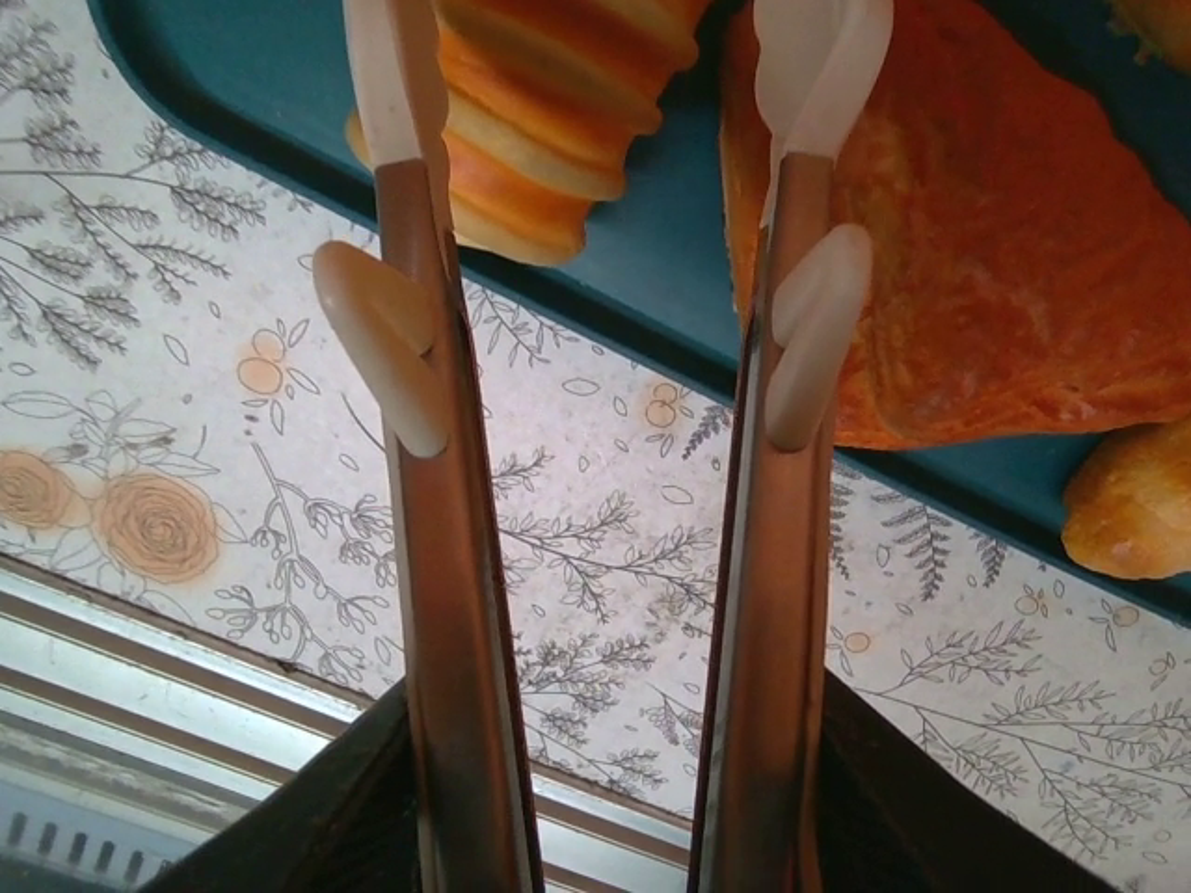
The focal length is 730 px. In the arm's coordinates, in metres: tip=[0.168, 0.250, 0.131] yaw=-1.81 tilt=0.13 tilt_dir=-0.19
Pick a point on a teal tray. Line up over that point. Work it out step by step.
Teal tray: pixel (250, 75)
Spot straight below the gripper: (610, 423)
Error right in the picture ≈ -0.087 m
Error up in the picture ≈ 0.094 m
Picture right, in the arm's axes = (cos(yaw), sin(yaw)) = (cos(-1.81), sin(-1.81)) = (-0.237, -0.972)
Picture up, in the arm's axes = (-sin(yaw), cos(yaw)) = (0.972, -0.237)
Move = error right × picture right + error up × picture up = -0.087 × (-0.237, -0.972) + 0.094 × (0.972, -0.237) = (0.112, 0.062) m
New position = tip + move = (0.168, 0.250) + (0.112, 0.062) = (0.280, 0.312) m
Length of the move = √(0.112² + 0.062²) = 0.128 m
Lined up to begin with (within 0.02 m)? 0.128 ≥ 0.02, so no
